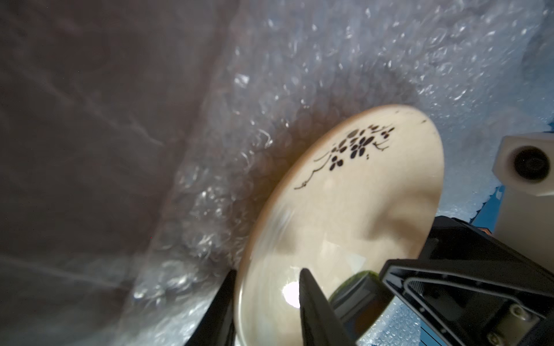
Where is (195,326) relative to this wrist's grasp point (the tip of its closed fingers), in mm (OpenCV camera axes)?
(-39, 24, 4)

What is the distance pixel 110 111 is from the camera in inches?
1.78

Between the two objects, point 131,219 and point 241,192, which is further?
point 241,192

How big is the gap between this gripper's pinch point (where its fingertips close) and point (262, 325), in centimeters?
1.9

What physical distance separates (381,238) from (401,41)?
0.120 m

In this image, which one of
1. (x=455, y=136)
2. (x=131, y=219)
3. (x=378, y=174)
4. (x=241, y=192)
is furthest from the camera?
(x=455, y=136)

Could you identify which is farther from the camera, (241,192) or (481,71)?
(481,71)

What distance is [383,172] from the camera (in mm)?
117

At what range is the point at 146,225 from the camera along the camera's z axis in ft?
0.203

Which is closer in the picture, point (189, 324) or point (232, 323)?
point (232, 323)

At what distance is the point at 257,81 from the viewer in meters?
0.062

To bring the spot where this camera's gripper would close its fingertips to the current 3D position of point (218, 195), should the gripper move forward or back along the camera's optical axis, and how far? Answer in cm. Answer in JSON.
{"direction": "back", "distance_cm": 2.3}

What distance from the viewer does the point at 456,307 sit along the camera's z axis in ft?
0.428

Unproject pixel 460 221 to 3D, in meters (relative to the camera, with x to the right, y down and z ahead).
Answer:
(0.167, 0.042, 0.170)

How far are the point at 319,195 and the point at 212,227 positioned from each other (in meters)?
0.053

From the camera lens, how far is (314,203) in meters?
0.098

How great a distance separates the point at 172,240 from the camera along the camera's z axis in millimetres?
69

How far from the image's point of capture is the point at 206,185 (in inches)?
2.67

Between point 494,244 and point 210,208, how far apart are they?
0.202 meters

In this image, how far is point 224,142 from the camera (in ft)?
0.212

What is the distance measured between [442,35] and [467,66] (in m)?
0.044

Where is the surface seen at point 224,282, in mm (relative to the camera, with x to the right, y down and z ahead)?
(-20, 45, 83)

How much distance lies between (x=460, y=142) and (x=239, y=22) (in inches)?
8.69

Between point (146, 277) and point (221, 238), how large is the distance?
0.029 meters

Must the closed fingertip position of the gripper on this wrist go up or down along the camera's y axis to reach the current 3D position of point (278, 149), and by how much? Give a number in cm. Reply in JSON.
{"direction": "up", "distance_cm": 5.8}

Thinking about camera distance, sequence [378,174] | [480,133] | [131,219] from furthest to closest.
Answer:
1. [480,133]
2. [378,174]
3. [131,219]

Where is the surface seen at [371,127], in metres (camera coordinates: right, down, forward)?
(0.046, -0.018, 0.087)
